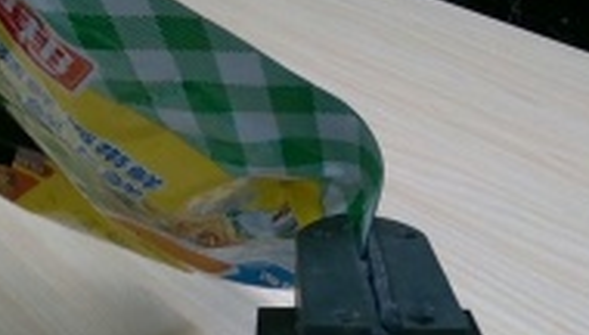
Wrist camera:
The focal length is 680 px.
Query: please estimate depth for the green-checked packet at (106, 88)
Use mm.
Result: The green-checked packet at (106, 88) sits about 121 mm away.
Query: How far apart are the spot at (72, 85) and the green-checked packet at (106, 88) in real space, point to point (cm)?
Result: About 0.6 cm, straight-line.
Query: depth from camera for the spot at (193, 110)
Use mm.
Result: Roughly 116 mm.
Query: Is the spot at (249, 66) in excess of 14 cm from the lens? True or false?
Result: false
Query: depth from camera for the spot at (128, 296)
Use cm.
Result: Maybe 29.7 cm.
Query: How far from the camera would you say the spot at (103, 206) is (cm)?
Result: About 15.0 cm from the camera.
